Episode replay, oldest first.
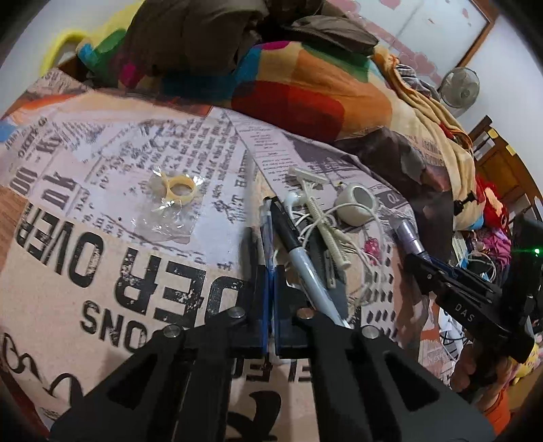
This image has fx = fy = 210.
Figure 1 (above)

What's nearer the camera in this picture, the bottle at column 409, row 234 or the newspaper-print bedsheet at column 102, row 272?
the newspaper-print bedsheet
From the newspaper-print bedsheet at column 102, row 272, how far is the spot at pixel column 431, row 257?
around 12 in
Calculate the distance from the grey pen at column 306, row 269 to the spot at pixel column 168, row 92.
around 13 in
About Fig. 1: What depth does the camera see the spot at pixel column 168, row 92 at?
around 11 in
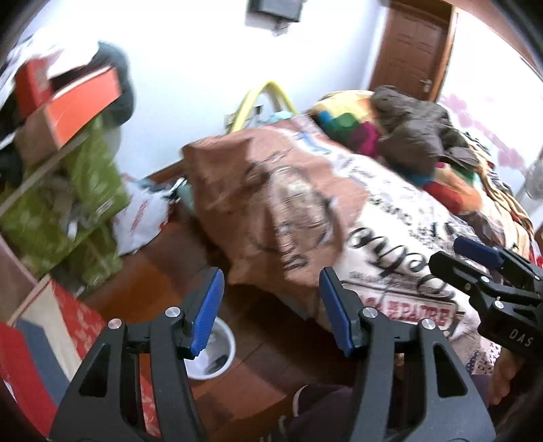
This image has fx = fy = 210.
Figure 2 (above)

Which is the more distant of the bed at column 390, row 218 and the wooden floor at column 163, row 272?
the wooden floor
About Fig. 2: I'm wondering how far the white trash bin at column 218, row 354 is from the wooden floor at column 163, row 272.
around 15 in
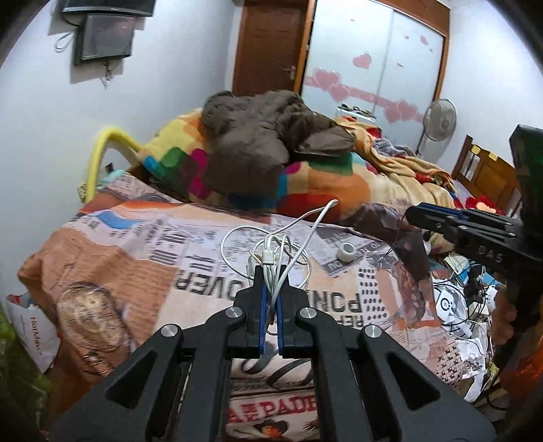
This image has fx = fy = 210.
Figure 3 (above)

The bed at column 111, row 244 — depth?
around 13 in
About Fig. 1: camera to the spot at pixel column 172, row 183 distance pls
around 6 in
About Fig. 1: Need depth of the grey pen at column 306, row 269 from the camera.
around 5 in
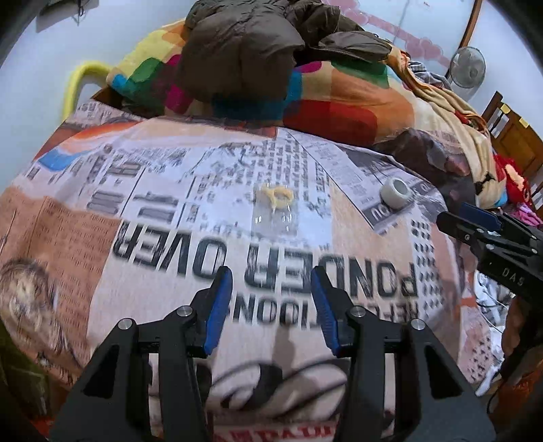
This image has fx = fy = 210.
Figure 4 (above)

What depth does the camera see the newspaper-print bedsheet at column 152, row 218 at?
around 7 in
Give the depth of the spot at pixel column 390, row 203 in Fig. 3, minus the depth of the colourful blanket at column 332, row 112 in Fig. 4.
8 in
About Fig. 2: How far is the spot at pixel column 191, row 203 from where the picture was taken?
around 32 in
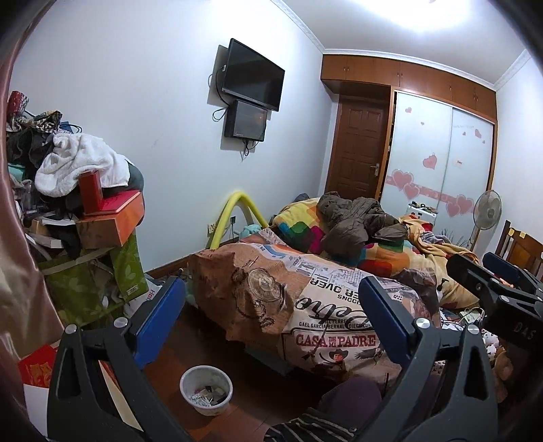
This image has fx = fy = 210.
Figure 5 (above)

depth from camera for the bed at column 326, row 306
around 25 in
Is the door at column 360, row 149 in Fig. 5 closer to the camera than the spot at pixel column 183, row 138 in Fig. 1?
no
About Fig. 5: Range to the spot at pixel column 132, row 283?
around 25 in
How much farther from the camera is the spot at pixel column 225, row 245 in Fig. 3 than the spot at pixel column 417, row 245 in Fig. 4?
8 in
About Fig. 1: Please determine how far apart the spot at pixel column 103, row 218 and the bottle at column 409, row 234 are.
around 11 in
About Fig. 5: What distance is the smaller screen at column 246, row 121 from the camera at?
around 57 in
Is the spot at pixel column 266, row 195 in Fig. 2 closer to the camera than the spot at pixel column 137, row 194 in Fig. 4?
no
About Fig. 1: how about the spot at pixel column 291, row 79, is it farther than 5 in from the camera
yes
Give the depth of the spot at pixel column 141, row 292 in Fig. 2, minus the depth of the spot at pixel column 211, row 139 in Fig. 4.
15 in
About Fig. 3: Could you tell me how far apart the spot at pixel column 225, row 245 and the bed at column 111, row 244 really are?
around 10 in
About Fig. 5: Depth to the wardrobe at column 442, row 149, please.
around 71 in
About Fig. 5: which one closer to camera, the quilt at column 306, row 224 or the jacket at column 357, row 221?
the jacket
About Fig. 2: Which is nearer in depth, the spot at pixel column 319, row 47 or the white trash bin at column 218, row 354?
the white trash bin at column 218, row 354
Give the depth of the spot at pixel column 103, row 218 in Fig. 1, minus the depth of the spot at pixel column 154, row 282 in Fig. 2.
-23 in
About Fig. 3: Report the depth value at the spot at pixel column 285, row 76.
around 88 in
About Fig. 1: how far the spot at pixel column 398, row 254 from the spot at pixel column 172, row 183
around 9 in
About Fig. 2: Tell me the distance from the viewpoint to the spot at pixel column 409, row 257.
around 13 in
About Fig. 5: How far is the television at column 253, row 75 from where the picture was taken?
around 52 in
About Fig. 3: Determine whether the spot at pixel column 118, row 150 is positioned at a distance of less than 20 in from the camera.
no
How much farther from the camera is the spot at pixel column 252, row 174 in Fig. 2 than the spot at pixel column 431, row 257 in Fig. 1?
9 in
